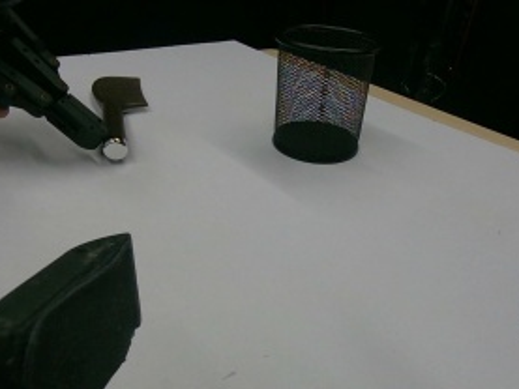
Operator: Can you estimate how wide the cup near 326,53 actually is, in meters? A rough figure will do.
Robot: 0.07 m
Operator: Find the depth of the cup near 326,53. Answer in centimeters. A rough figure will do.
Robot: 31 cm
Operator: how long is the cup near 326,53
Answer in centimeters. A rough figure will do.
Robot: 12 cm
